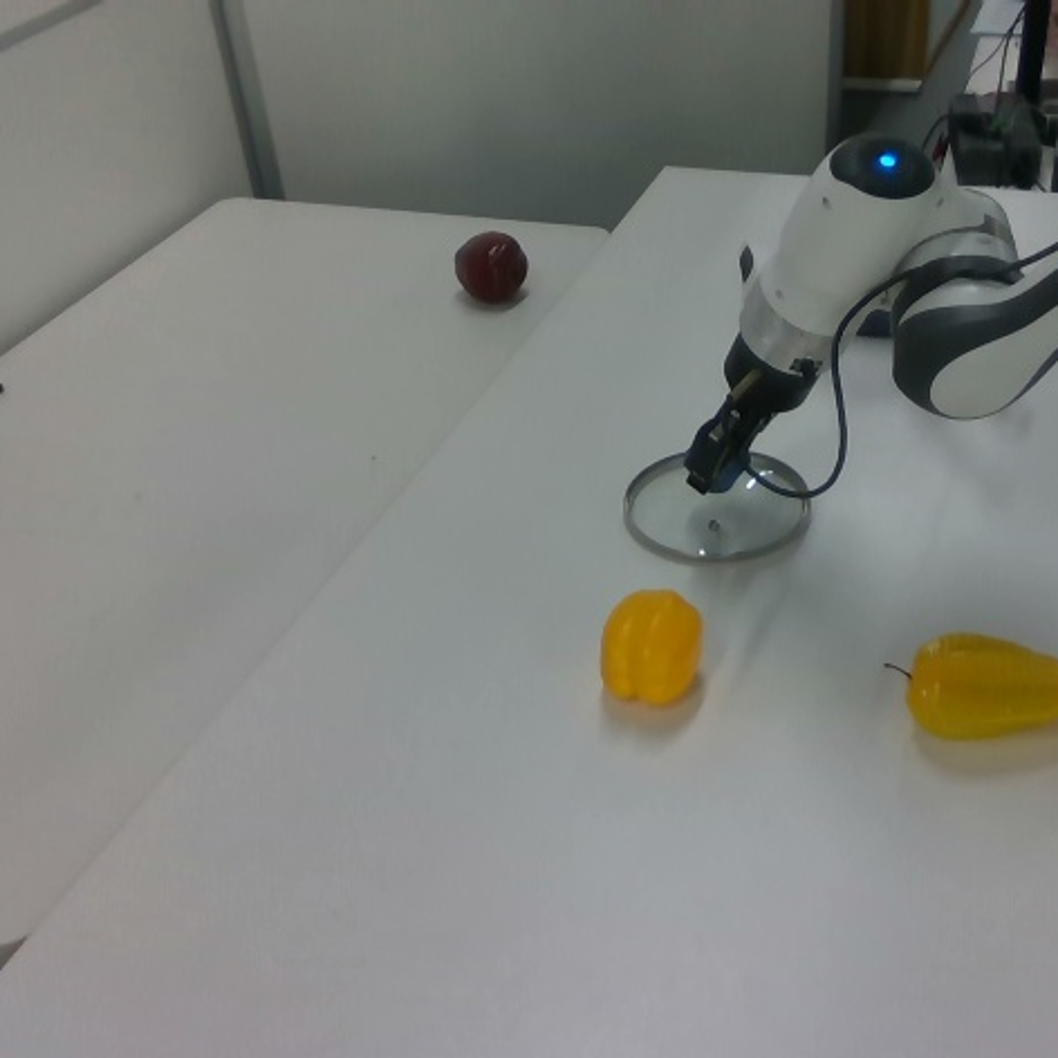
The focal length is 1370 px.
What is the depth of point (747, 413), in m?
1.10
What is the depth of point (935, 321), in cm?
93.0
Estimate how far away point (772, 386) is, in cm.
107.2
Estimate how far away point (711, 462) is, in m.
1.12
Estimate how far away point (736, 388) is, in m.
1.09
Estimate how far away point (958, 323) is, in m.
0.92
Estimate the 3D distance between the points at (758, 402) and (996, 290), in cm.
22.3
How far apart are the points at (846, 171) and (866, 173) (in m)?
0.01
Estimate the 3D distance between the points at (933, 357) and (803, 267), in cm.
11.6
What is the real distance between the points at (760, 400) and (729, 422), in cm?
3.6
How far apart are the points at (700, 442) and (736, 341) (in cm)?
8.6
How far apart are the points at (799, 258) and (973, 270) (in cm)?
12.0
